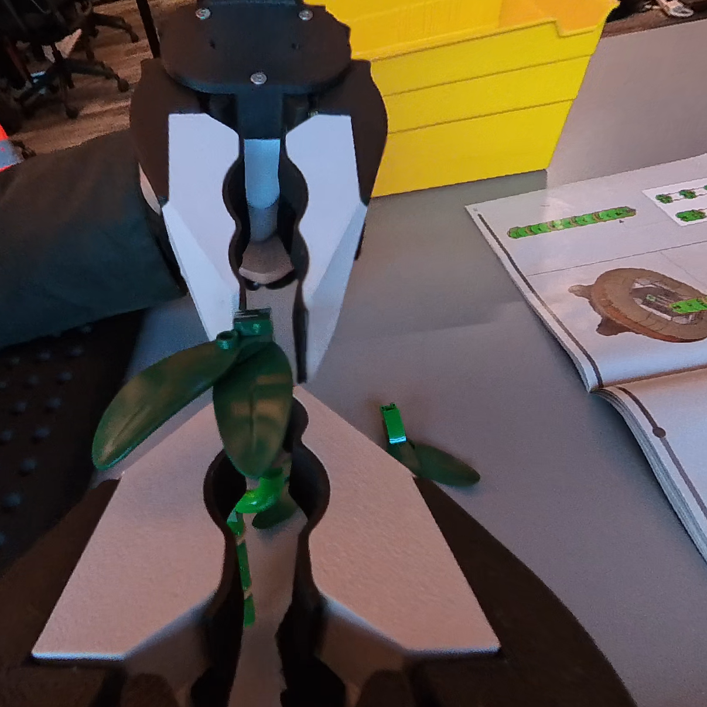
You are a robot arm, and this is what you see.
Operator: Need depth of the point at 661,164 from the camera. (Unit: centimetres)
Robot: 42.3 centimetres
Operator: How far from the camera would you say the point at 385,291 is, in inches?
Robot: 13.4 inches
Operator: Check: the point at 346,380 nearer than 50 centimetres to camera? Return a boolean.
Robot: true
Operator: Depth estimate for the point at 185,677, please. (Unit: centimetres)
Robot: 6.1 centimetres
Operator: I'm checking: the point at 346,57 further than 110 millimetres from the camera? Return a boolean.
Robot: true
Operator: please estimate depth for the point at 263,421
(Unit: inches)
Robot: 3.4 inches
